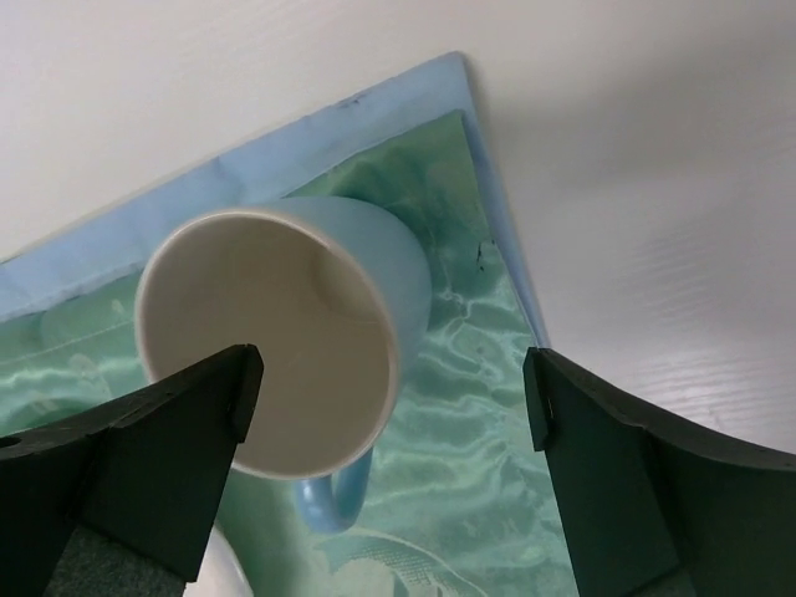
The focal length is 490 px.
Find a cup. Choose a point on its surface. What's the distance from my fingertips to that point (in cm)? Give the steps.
Where the fingertips would meet: pixel (389, 357), depth ≈ 14.9 cm
Cup: pixel (319, 280), depth ≈ 22.3 cm
Forward = object depth − fingertip depth = 22.3 − 14.9 = 7.4 cm
Right of the fingertips ≈ -3.5 cm
Down from the fingertips ≈ -2.6 cm
Straight-line distance = √(forward² + right² + down²) = √(7.4² + (-3.5)² + (-2.6)²) = 8.6 cm
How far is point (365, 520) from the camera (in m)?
0.265
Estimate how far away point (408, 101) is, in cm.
20.0
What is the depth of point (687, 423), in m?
0.089
